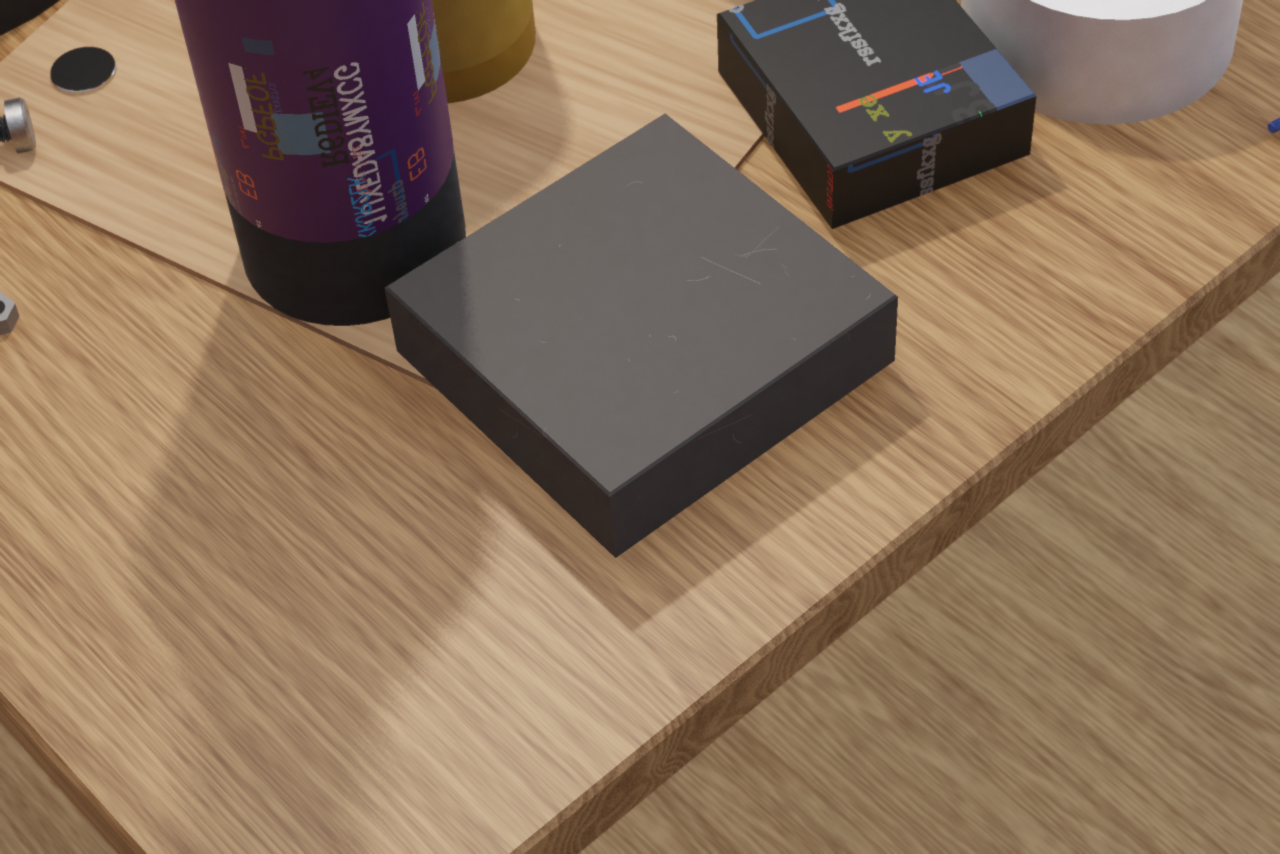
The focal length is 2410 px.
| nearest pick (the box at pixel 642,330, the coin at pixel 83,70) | The box. |
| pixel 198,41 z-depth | 71.1 cm. |
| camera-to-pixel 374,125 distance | 72.9 cm. |
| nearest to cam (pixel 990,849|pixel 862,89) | Pixel 862,89. |
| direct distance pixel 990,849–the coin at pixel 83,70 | 92.3 cm. |
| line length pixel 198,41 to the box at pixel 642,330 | 15.9 cm. |
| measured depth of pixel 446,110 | 76.7 cm. |
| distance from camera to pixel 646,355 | 73.5 cm. |
